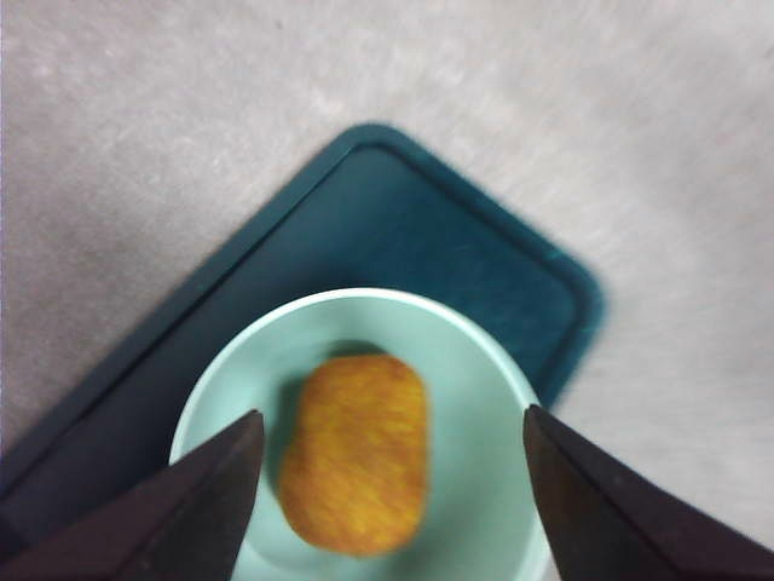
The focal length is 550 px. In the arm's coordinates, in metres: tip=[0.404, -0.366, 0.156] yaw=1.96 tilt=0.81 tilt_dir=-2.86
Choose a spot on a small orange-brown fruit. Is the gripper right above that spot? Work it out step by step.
Small orange-brown fruit: pixel (354, 452)
Spot straight below the gripper: (378, 468)
Error right in the picture ≈ -0.008 m
Error up in the picture ≈ 0.005 m
Picture right, in the arm's axes = (cos(yaw), sin(yaw)) = (cos(1.96), sin(1.96)) = (-0.379, 0.925)
Picture up, in the arm's axes = (-sin(yaw), cos(yaw)) = (-0.925, -0.379)
Move = error right × picture right + error up × picture up = -0.008 × (-0.379, 0.925) + 0.005 × (-0.925, -0.379) = (-0.002, -0.009) m
Goal = tip + move = (0.404, -0.366) + (-0.002, -0.009) = (0.402, -0.375) m
Length of the move = √((-0.002)² + (-0.009)²) = 0.009 m
Lined up (within 0.02 m)? 0.009 < 0.02, so yes
